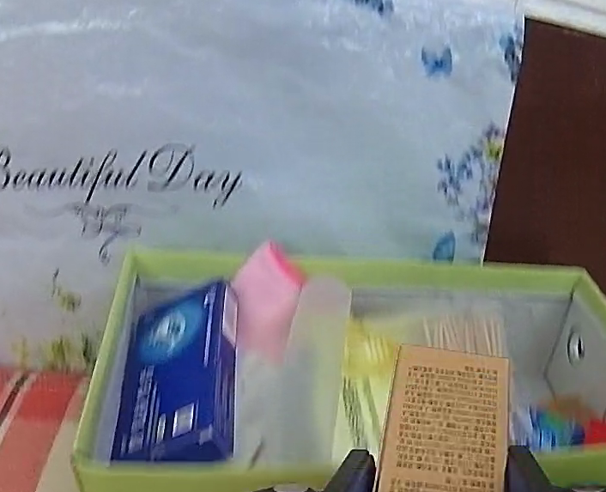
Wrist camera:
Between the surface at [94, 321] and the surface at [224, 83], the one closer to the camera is the surface at [224, 83].
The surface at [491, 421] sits 5 inches from the camera.
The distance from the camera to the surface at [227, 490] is 9 inches.
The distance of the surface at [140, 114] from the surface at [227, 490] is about 9 inches.
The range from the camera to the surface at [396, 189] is 15 inches.
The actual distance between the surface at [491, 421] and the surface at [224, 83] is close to 10 inches.
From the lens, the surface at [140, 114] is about 14 inches away.
